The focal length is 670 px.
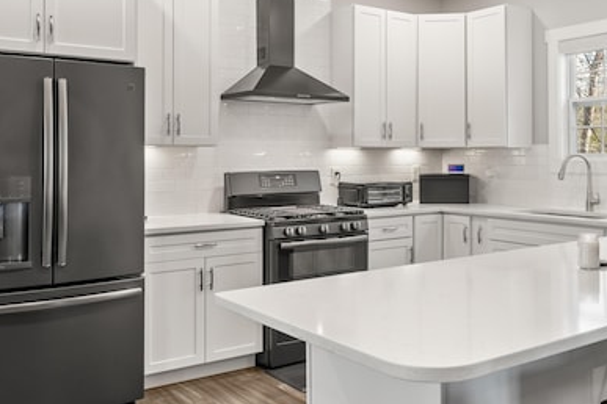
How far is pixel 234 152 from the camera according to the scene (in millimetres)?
4771

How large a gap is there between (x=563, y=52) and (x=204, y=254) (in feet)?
9.67

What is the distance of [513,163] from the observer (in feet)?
17.0

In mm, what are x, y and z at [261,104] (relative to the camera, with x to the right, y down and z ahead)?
(-302, -711, 4875)

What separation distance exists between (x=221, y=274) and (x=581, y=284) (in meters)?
2.45

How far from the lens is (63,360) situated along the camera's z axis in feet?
11.3

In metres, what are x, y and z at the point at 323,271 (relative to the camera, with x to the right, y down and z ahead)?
(0.14, 0.45, 4.36)

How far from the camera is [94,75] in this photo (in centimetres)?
344

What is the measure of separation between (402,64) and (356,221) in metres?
1.41

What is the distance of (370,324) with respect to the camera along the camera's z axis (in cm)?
161

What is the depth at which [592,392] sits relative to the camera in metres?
2.08

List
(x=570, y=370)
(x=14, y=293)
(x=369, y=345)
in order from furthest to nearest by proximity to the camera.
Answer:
(x=14, y=293)
(x=570, y=370)
(x=369, y=345)

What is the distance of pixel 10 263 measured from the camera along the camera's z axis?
3.27 meters

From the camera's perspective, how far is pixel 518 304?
1797 millimetres

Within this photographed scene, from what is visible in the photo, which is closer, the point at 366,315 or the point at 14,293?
the point at 366,315

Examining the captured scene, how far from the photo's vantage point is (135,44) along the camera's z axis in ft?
12.0

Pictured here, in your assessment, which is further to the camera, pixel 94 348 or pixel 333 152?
pixel 333 152

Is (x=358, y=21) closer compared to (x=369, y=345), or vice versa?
(x=369, y=345)

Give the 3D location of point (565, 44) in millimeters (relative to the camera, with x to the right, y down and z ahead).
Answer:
(1918, -1153, 4727)

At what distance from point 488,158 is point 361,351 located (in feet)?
14.0

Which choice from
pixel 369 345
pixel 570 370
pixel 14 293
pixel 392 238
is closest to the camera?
pixel 369 345

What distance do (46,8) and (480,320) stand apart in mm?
2778

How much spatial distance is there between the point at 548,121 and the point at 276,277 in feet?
7.72
